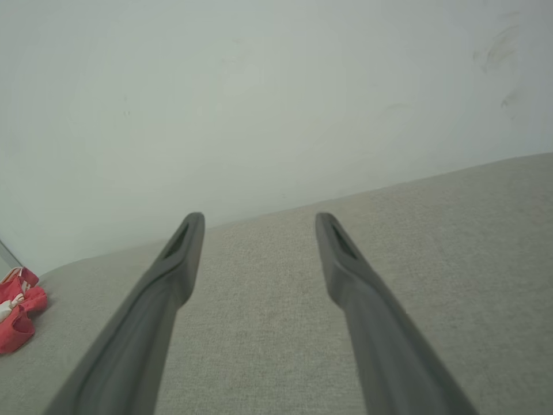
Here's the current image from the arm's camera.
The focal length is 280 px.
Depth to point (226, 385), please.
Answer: 23.1 cm
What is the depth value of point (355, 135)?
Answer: 59.0 cm
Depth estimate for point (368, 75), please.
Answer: 53.3 cm
